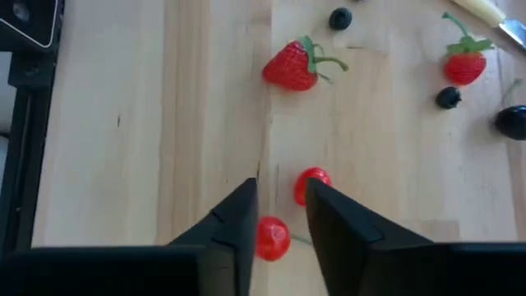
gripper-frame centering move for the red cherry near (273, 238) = Left by 3 mm, down by 47 mm.
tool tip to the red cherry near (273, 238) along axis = 28 mm.
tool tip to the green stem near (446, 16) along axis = 132 mm.
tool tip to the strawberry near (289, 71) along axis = 73 mm.
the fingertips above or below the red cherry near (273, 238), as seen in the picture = Above.
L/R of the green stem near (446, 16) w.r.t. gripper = Right.
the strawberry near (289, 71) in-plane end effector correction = Right by 7 mm, up by 42 mm.
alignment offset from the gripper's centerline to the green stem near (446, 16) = Right by 134 mm, up by 79 mm.
